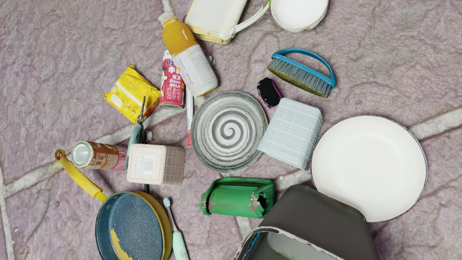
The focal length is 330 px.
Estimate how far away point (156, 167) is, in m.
0.661
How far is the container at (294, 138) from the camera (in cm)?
63.2
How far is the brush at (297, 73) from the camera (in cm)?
65.7
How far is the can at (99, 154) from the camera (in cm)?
74.3
